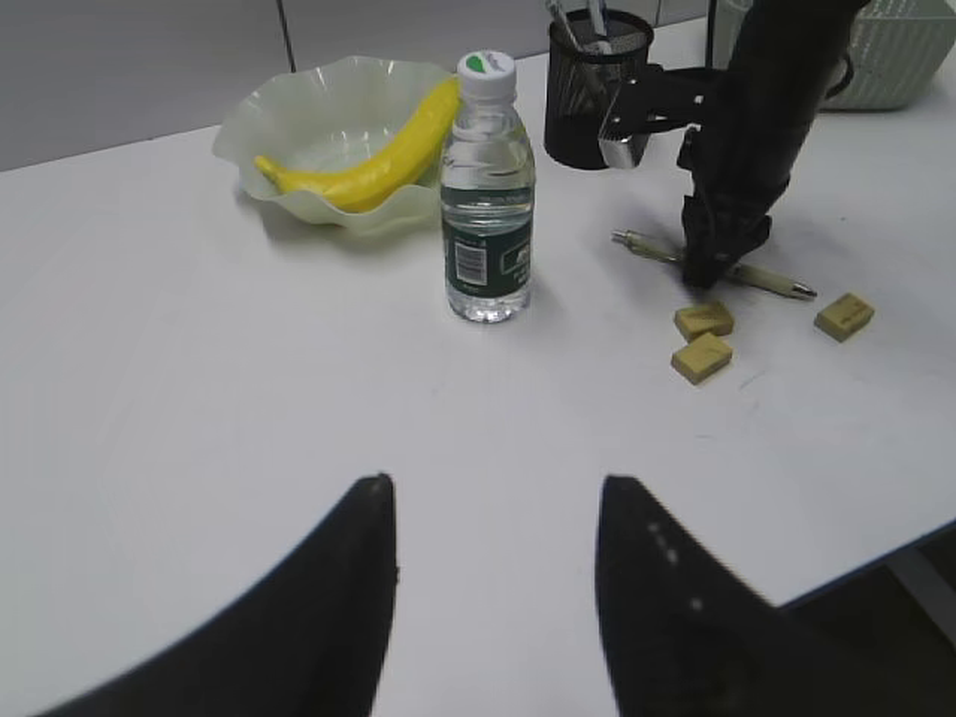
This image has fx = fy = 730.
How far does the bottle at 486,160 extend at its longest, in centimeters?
~17.0 cm

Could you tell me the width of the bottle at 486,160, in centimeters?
~5.4 cm

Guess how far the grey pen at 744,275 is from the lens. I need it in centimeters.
~51.6 cm

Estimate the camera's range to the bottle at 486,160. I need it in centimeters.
~41.0 cm

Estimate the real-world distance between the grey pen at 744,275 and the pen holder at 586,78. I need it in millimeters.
~193 mm

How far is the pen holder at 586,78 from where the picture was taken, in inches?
~22.2 in

